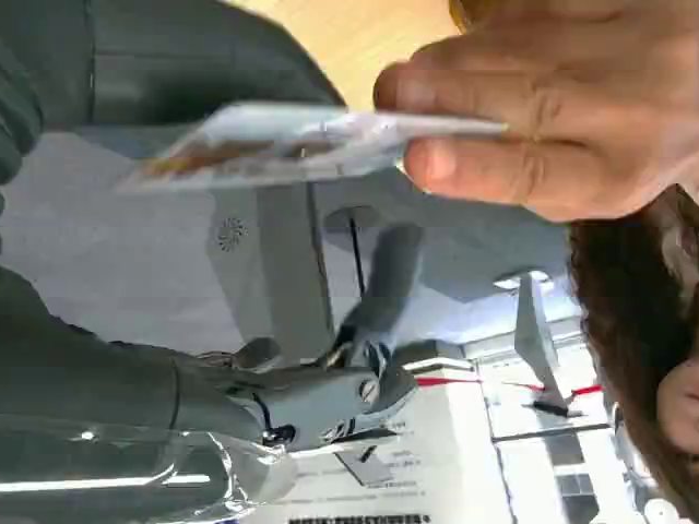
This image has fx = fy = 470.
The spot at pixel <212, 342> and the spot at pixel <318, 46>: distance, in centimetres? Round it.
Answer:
396 centimetres
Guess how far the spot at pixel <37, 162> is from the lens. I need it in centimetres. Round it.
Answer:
158 centimetres
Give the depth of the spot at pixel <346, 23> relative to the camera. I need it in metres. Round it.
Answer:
0.36 metres
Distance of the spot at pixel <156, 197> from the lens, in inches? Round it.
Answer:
76 inches
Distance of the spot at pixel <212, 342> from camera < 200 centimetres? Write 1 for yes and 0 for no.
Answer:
0
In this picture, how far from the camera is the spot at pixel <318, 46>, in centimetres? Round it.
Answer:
38 centimetres
